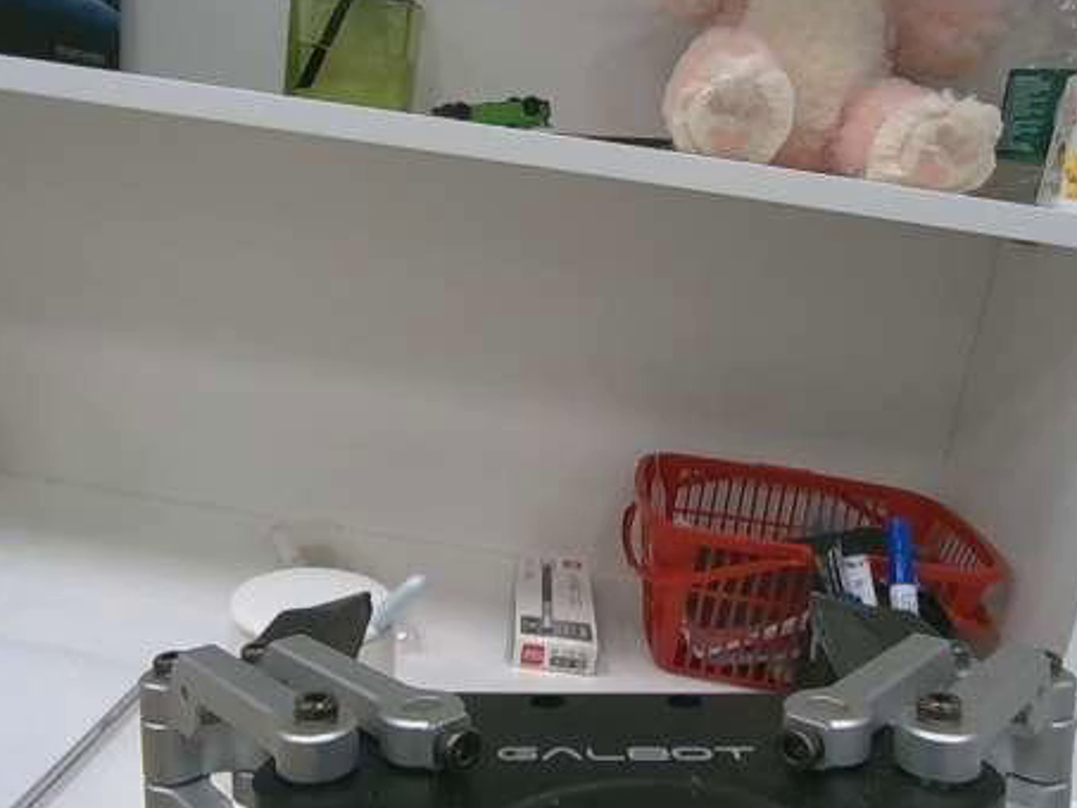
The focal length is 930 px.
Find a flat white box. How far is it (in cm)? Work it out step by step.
Pixel: (559, 611)
Edges: (514, 617), (595, 617)
Apparent span = 595 - 514 = 81 px
Actual span ≈ 5.8 cm
Depth = focal length · actual span / apparent span = 930 · 5.8 / 81 = 66.6 cm
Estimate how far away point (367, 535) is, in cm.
79.9
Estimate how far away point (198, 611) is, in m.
0.637
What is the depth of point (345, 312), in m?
0.767
